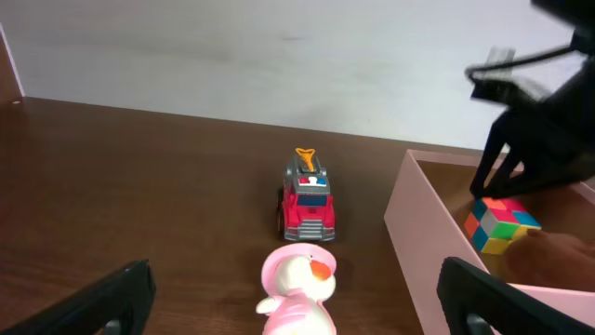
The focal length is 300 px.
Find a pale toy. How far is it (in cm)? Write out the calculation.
Location: (300, 264)
Endpoints: (264, 288), (334, 288)
Span in the image = 334 − 264 = 70 px
Physical span ≈ 5.9 cm
Depth = focal length × physical span / span in the image = 300 × 5.9 / 70 = 25.3 cm
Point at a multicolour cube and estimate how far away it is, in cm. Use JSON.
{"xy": [498, 222], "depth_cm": 33.9}
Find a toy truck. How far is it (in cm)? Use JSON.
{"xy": [304, 205], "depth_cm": 31.9}
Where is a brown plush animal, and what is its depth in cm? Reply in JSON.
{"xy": [548, 259], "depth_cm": 30.3}
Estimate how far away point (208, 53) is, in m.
0.56
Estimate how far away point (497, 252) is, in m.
0.36
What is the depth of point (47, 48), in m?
0.57
